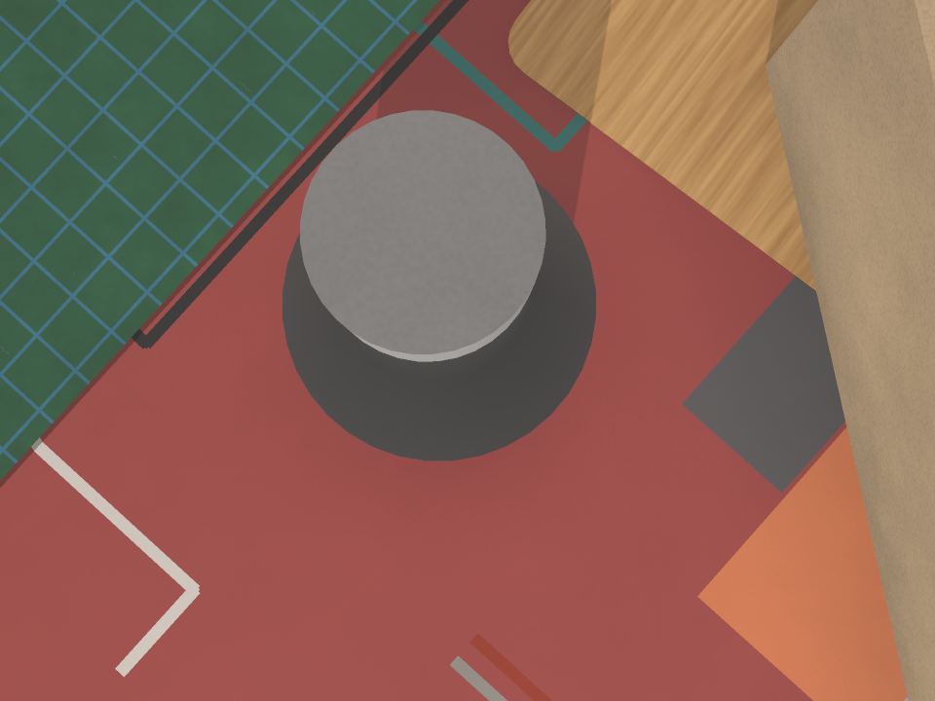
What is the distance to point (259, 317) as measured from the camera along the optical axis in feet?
1.296

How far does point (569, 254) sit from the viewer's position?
0.243 metres

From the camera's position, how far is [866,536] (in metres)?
0.391

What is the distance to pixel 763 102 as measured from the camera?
398mm

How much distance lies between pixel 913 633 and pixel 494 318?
25.2cm

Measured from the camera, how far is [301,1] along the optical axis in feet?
4.202

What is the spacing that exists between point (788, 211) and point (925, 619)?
12.2cm

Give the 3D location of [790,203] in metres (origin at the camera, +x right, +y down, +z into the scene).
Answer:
(0.095, -0.043, 0.396)

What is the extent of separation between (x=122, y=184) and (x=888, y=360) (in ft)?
3.400

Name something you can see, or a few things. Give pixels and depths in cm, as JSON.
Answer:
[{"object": "bottle", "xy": [435, 286], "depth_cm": 16.4}]

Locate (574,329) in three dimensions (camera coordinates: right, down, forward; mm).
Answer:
(19, -4, 244)

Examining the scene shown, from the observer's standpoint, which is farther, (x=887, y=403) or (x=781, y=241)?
(x=781, y=241)

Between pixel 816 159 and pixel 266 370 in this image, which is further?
pixel 266 370

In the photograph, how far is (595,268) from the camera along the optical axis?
1.299 feet

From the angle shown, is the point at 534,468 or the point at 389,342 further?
the point at 534,468

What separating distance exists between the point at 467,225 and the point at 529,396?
8.1 centimetres

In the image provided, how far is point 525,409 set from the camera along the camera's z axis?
244 millimetres

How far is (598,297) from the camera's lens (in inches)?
15.57
